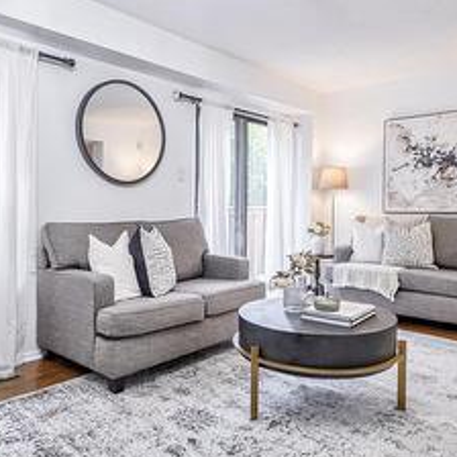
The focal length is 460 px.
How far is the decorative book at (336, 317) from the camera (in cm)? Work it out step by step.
Endpoints: (305, 308), (373, 316)
Actual size ≈ 36.1 cm
Size in the image = √((373 - 305)² + (316 - 308)²) = 68 px
Depth = focal length × actual size / size in the image = 460 × 36.1 / 68 = 244.2 cm
